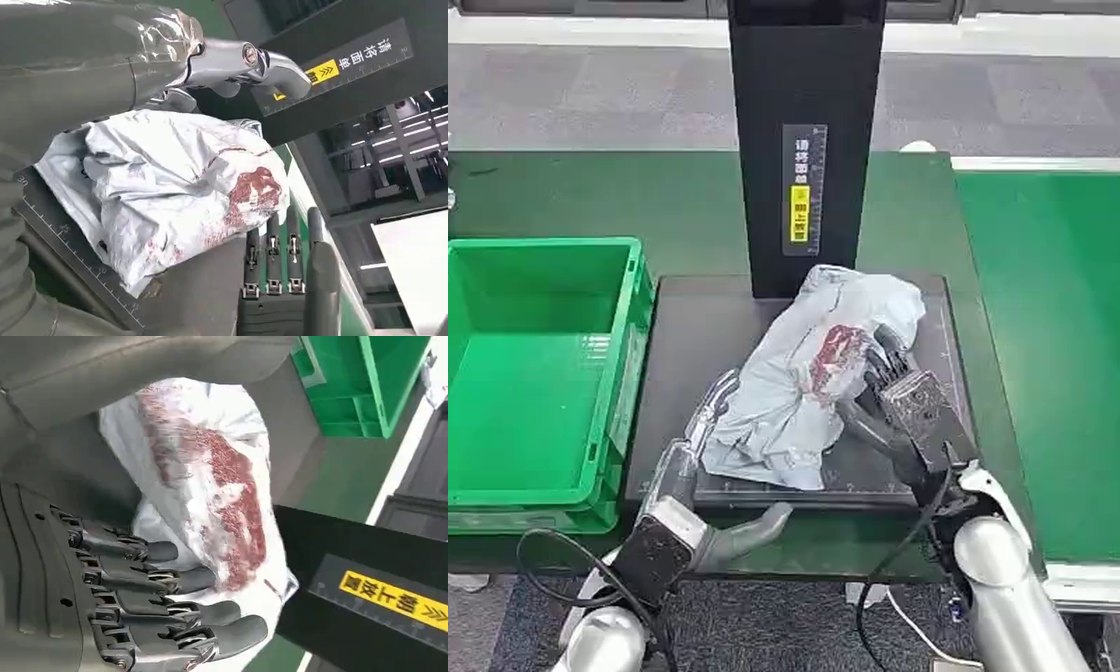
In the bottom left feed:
Is pixel <331, 383> or pixel <304, 602> the nearer one? Tell me briefly.

The closer one is pixel <304, 602>.

Camera-to-pixel <392, 637> range? Tell me briefly.

That's 10.9 in.

Work out how far pixel <420, 639> is from the camera's viewpoint. Tell me briefly.

It's roughly 10.5 in from the lens.

Camera distance of pixel <425, 621>? Tell me briefly.

Its depth is about 10.7 in.

depth of pixel <382, 620>
Tell me briefly.

Looks like 11.4 in.

Compute the norm of the vector from pixel <392, 637> to pixel <331, 383>. Tell me briefly.

Just about 12.4 in.

